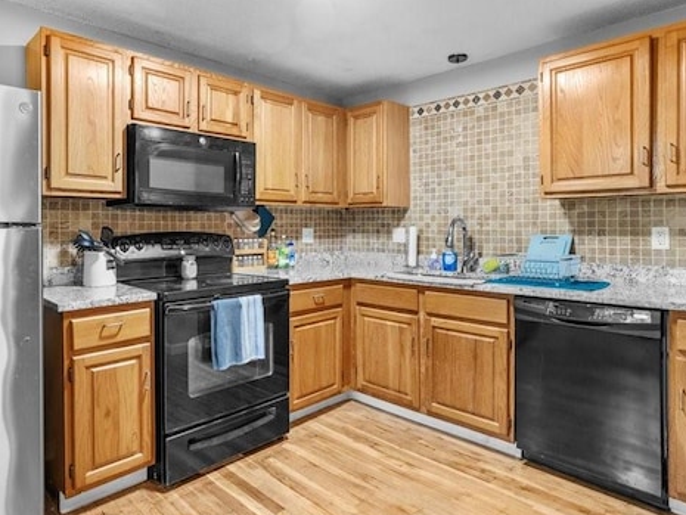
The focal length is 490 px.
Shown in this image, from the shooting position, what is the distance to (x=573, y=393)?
7.68 ft

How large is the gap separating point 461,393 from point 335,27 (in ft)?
6.99

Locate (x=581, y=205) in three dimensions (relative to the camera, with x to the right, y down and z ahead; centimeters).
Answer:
(136, -30, 287)

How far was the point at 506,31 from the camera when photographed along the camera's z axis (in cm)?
277

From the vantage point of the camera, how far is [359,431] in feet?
9.53

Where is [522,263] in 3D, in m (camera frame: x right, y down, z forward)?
(1.04, 0.03, 2.92)

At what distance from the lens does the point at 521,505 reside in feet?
7.12

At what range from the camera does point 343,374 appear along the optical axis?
3.30 meters

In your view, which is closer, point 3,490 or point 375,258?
point 3,490

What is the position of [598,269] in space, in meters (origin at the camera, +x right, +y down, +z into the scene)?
(1.42, 0.06, 2.82)

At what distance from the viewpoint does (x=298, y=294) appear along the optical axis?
2.94 meters

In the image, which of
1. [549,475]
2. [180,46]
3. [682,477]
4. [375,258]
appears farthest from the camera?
[375,258]

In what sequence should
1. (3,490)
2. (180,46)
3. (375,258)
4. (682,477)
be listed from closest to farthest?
(3,490) < (682,477) < (180,46) < (375,258)

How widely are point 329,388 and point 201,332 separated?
1.15m

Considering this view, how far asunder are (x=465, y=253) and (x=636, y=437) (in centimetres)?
148

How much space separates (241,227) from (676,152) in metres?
2.45

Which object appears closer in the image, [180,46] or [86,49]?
[86,49]

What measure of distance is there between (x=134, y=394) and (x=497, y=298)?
1826 millimetres

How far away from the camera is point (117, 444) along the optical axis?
2.09 metres

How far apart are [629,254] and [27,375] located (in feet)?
9.40

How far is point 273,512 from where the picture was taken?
6.75ft

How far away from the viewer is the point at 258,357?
2.53 metres

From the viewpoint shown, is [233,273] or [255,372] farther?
[233,273]
